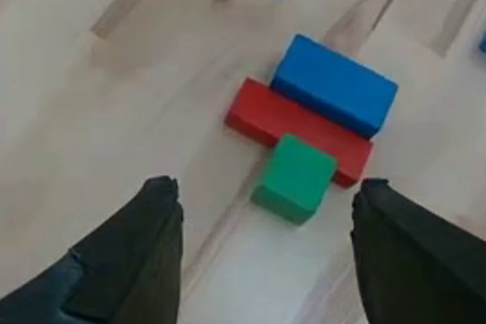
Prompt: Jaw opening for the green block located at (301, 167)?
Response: About 1.1 inches.

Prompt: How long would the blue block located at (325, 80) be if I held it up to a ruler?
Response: About 2.3 inches.

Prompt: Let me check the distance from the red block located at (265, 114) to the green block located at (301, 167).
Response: About 1.4 inches.

